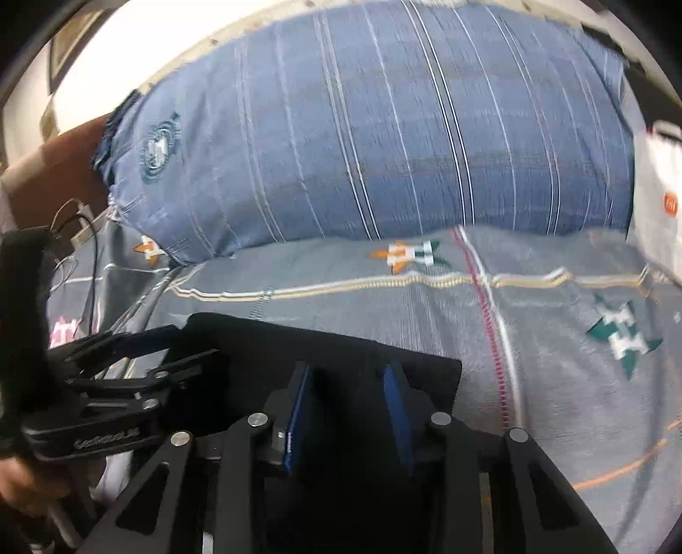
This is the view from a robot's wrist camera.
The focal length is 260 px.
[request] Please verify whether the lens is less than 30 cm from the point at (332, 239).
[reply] No.
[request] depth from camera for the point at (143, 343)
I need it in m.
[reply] Roughly 0.162 m.
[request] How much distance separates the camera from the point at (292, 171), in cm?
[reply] Roughly 36.8 cm.
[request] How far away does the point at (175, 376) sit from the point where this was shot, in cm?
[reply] Roughly 11.8 cm.
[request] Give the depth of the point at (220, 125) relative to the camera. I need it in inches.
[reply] Roughly 13.9 in.
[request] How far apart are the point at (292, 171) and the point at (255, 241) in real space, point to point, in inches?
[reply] Roughly 5.7 in.
